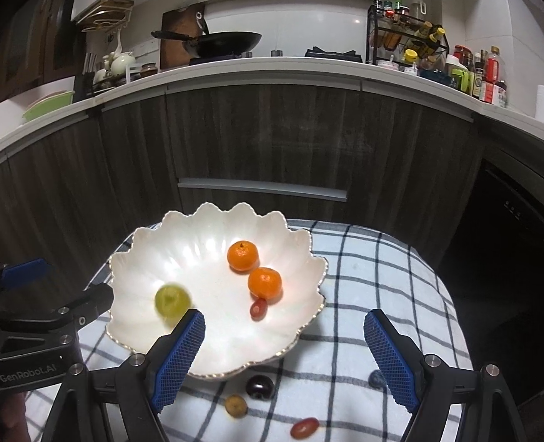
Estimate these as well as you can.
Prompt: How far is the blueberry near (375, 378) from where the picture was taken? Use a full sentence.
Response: The estimated depth of the blueberry near (375, 378) from the camera is 0.191 metres.

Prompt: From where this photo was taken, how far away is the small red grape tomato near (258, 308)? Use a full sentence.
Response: The estimated depth of the small red grape tomato near (258, 308) from the camera is 0.270 metres.

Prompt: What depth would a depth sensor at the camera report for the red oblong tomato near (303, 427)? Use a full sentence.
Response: The estimated depth of the red oblong tomato near (303, 427) from the camera is 0.153 metres.

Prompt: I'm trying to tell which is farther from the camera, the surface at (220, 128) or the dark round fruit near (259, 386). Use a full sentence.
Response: Measured from the camera, the farther of the surface at (220, 128) and the dark round fruit near (259, 386) is the surface at (220, 128).

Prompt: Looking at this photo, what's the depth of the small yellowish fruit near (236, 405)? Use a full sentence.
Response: The camera is separated from the small yellowish fruit near (236, 405) by 0.171 metres.

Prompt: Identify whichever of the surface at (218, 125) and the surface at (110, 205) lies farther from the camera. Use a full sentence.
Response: Given the surface at (218, 125) and the surface at (110, 205), the farther one from the lens is the surface at (110, 205).

